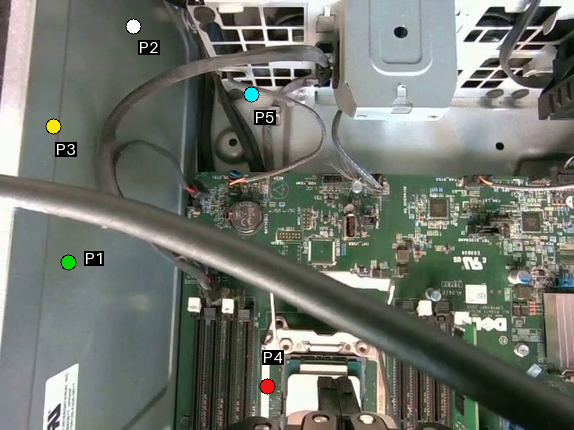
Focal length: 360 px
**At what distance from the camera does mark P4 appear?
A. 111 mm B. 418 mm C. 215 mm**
C.

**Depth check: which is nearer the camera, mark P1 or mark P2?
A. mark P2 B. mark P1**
B.

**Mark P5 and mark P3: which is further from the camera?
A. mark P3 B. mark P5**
B.

